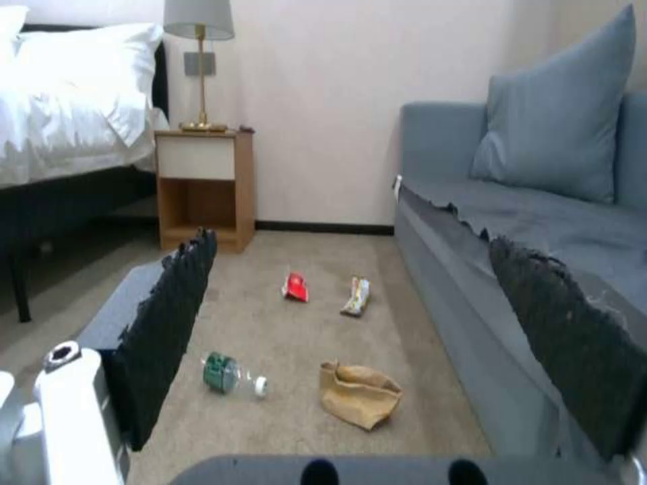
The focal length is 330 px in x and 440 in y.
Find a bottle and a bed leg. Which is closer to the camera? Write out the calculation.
Bottle: pixel (223, 374), depth: about 77.7 cm
Bed leg: pixel (17, 268), depth: about 100.9 cm
Compare the depths: 77.7 < 100.9
Closer to the camera: bottle
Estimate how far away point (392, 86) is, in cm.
184.2
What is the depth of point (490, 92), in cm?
165.0
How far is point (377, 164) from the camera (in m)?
1.92
